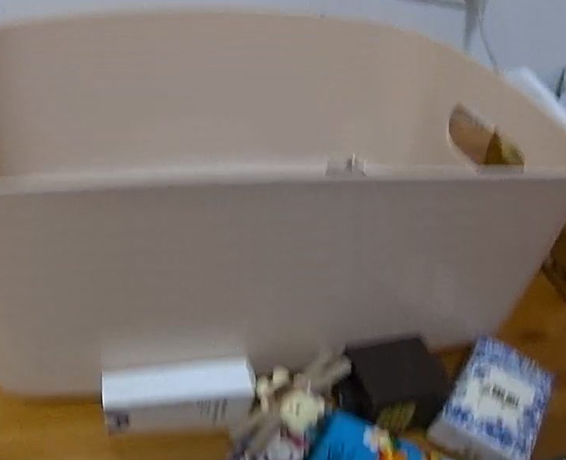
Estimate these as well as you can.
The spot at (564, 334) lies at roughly 329 millimetres from the camera.
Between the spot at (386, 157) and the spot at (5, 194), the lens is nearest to the spot at (5, 194).
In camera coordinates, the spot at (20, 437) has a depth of 214 millimetres.
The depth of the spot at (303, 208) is 188 millimetres.
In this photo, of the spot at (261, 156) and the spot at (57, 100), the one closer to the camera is the spot at (57, 100).
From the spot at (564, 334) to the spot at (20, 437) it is 311 millimetres.
